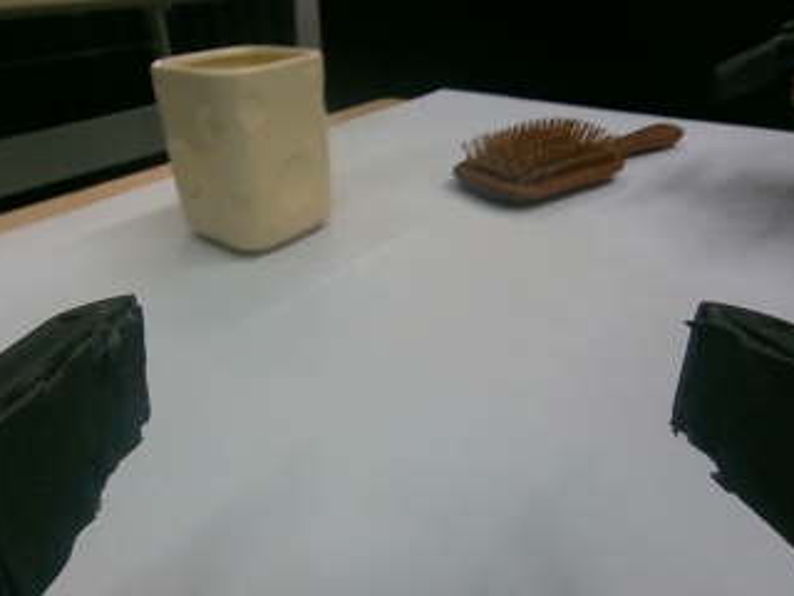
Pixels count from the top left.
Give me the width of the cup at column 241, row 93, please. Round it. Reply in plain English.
The real width of the cup at column 241, row 93 is roughly 10 centimeters.
